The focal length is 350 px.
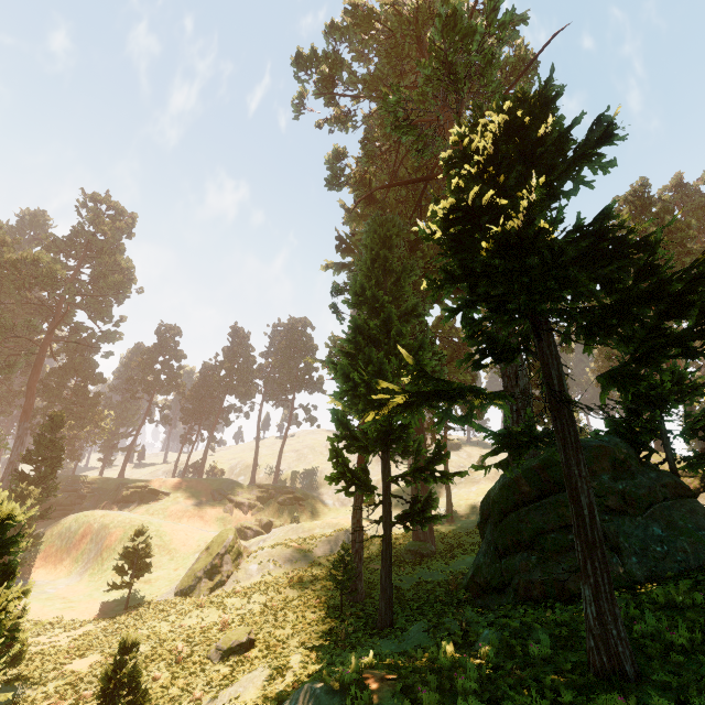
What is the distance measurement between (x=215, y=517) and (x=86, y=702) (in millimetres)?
39212

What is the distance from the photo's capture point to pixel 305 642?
17.1 metres

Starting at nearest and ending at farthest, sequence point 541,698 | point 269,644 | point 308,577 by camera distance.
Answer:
point 541,698 → point 269,644 → point 308,577

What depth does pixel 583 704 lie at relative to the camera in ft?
20.1

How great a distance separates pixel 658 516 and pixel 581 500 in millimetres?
8651

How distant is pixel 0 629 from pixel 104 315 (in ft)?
206

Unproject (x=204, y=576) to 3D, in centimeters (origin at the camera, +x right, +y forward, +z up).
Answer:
(-1181, 2811, -1788)

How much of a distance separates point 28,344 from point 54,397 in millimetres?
10752

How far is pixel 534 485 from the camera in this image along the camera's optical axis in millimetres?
14961

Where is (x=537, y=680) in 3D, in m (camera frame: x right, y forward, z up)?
(3.65, 6.97, -6.48)

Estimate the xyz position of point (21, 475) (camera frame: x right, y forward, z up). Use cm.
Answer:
(-3372, 3591, -1251)

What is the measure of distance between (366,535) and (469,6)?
4031 cm

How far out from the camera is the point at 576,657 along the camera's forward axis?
7.65m

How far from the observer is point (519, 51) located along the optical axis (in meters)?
31.4

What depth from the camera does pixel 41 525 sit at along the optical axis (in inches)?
2050

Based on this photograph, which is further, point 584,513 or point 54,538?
point 54,538

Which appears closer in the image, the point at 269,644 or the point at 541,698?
the point at 541,698

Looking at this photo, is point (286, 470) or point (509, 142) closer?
point (509, 142)

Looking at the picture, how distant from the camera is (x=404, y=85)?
33.5 meters

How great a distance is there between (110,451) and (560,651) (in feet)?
280

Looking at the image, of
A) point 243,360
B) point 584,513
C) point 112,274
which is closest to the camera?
point 584,513

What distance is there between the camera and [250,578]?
2802 centimetres

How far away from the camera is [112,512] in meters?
43.0
